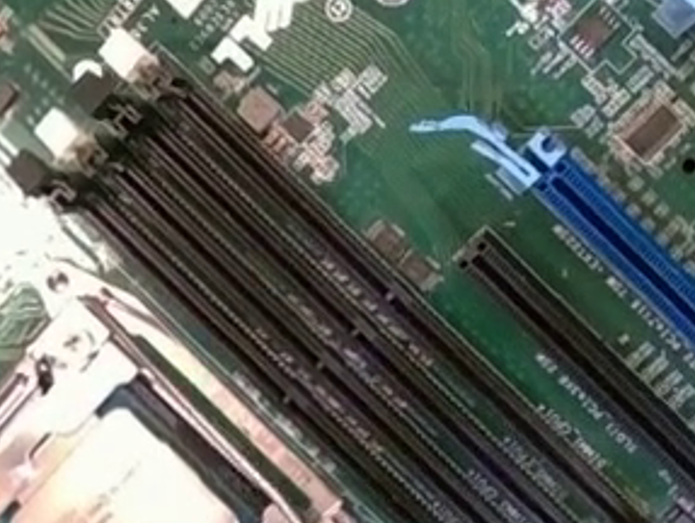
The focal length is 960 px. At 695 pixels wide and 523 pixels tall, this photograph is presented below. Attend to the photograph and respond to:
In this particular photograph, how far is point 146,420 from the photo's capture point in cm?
20.2

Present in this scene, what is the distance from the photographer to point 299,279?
0.644 feet

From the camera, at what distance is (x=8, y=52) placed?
20.3cm

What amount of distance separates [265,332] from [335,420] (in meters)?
0.023

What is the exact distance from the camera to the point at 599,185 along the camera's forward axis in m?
0.183

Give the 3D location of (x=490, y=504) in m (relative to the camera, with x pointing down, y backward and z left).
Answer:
(0.051, -0.198, -0.030)

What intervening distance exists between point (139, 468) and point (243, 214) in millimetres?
60

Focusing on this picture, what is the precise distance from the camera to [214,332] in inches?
7.78

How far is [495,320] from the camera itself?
196 mm

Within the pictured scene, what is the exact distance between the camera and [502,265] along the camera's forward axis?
18.8cm

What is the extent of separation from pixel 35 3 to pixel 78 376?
80 mm

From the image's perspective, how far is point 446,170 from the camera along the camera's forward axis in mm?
195

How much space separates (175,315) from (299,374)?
2.9cm

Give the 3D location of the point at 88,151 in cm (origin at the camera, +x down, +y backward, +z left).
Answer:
(-2.2, -18.7, 5.1)

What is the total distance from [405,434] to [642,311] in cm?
5.3

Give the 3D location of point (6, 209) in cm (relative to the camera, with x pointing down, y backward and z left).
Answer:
(-1.1, -20.7, 7.5)

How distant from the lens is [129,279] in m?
0.203

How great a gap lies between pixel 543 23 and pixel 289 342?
80 mm
